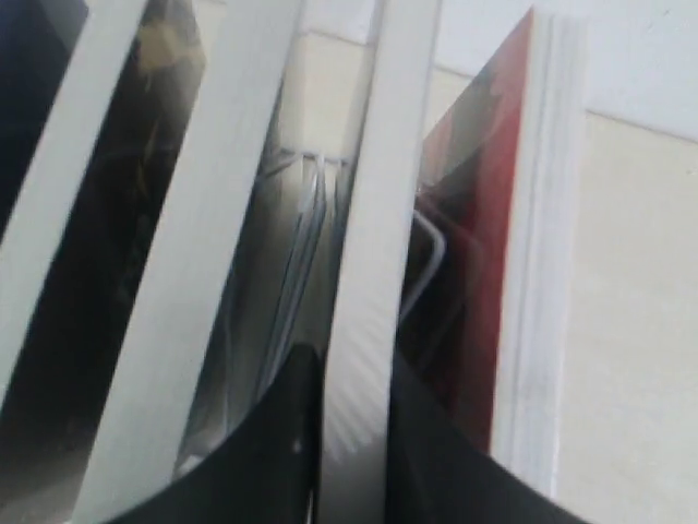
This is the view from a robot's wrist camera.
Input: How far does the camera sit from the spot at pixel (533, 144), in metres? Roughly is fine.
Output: 0.13 m.
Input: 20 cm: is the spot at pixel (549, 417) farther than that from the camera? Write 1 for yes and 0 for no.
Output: 0
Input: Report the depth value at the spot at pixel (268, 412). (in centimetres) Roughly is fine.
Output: 9 cm.
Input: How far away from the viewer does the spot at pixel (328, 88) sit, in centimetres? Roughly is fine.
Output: 37 cm.
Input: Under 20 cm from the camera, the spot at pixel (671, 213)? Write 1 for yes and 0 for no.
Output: 0
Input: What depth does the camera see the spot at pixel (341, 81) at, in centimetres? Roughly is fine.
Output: 37 cm.
